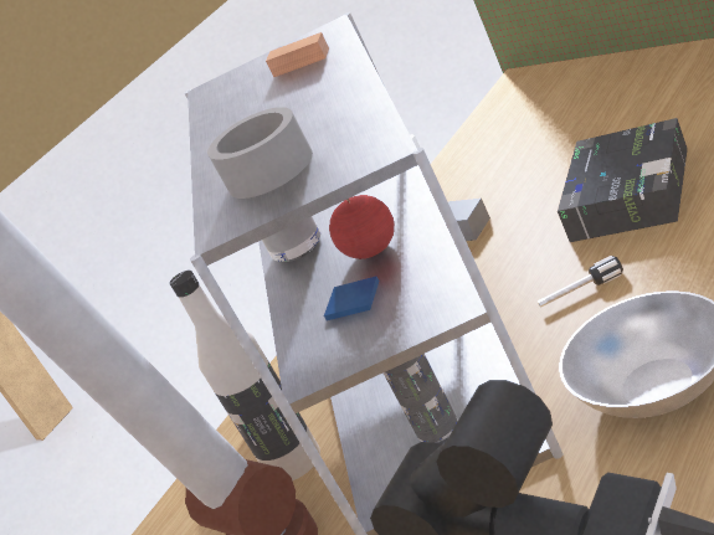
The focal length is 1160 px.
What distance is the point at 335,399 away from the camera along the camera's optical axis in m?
1.544

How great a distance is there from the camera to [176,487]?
156.0 centimetres

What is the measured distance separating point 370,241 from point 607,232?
16.47 inches

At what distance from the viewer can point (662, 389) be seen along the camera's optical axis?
130.3 centimetres

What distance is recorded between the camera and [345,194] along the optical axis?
1114 millimetres

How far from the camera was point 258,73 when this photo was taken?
1.501 metres

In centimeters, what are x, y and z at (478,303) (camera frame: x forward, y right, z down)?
(121.6, 12.7, 3.8)

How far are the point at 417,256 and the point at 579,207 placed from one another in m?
0.350

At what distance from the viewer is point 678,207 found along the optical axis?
1.587 meters

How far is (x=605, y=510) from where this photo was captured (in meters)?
0.892

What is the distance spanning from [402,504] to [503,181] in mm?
1018

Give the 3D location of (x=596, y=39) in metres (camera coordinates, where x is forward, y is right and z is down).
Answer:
(2.092, 0.433, -0.412)

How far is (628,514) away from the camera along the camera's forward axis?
34.77 inches

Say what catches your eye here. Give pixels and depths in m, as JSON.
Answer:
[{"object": "bowl", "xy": [647, 354], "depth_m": 1.359}, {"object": "can", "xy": [422, 400], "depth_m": 1.343}, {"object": "block", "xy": [297, 55], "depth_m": 1.442}]
